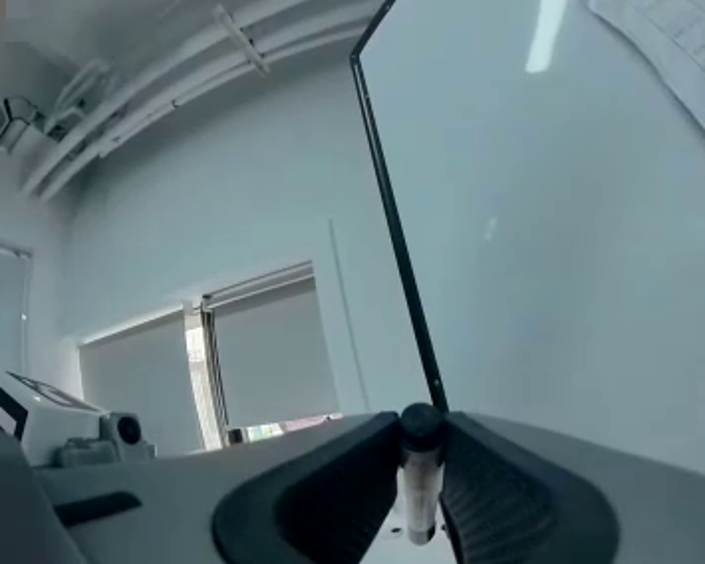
The camera sees point column 467, row 8 at a depth of 19.8 centimetres.
Seen from the camera, of point column 461, row 157 and point column 404, row 201 the further one is point column 404, row 201.
Point column 680, row 366 lies at roughly 9.5 centimetres from the camera.
The straight-line distance between point column 680, row 366 and point column 461, row 157 is 21.2 centimetres.
distance from point column 209, row 90 to point column 159, row 265 is roughly 99.6 centimetres
